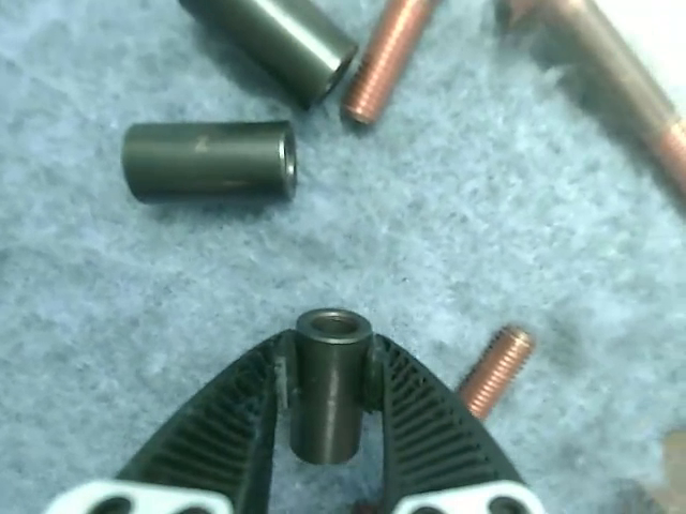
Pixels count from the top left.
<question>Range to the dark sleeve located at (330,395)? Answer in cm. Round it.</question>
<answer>11cm</answer>
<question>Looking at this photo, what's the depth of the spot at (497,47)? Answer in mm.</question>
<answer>108mm</answer>
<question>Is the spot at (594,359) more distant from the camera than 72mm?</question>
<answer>Yes</answer>
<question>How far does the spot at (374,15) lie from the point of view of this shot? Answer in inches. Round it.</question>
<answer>4in</answer>
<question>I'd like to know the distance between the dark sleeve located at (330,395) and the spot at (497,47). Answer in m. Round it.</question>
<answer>0.09m</answer>
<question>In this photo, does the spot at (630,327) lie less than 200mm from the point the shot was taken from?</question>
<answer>Yes</answer>
